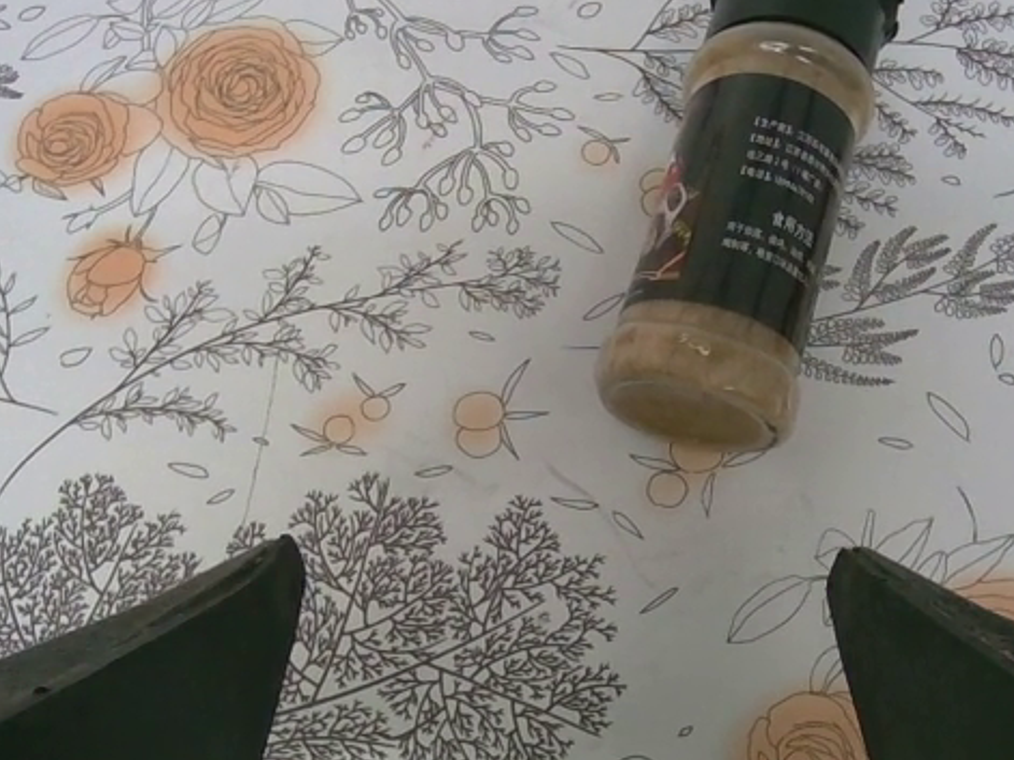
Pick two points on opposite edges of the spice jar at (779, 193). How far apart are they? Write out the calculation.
Real size ≈ 3.4 cm
Edges: (670, 165), (839, 209)
Size in pixels = √((839 - 670)² + (209 - 165)²) = 175 px
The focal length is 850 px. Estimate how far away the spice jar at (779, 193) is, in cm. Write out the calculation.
Distance from the camera = focal length × real size / size in pixels = 850 × 3.4 / 175 = 16.5 cm
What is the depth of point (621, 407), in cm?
17.2
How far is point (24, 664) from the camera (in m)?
0.090
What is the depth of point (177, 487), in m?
0.180
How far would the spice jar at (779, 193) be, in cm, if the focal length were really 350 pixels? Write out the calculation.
Distance from the camera = focal length × real size / size in pixels = 350 × 3.4 / 175 = 6.8 cm
